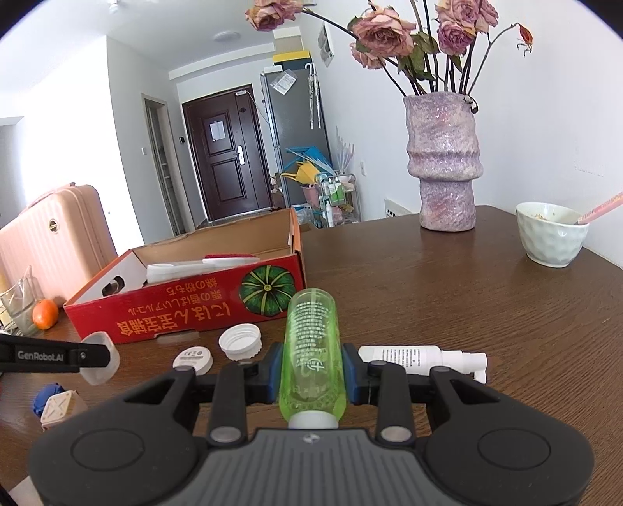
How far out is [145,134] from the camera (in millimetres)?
2645

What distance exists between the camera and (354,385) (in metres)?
0.095

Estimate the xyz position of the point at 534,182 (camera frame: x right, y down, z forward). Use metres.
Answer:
(0.440, -0.196, 0.426)

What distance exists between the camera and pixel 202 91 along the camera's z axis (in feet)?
11.936

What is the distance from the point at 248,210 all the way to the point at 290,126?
2211mm

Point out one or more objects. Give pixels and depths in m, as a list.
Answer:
- white spray bottle [425,359]: 0.186 m
- bowl [551,238]: 0.270 m
- green bottle [312,362]: 0.120 m

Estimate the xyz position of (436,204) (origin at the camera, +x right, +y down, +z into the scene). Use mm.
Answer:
(213, -131, 455)

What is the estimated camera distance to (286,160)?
2.733 m

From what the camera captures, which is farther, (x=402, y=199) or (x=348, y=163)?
(x=348, y=163)

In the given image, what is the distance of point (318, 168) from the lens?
236.6 centimetres

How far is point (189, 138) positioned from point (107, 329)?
4.714 meters

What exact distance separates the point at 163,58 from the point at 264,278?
14.266 feet

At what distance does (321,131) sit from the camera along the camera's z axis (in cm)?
269.3

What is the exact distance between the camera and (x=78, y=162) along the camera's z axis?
199.8cm

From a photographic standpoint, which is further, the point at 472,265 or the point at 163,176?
the point at 163,176

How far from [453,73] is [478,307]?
1.177 ft

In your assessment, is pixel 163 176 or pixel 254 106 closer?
pixel 163 176

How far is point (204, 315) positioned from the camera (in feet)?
0.987
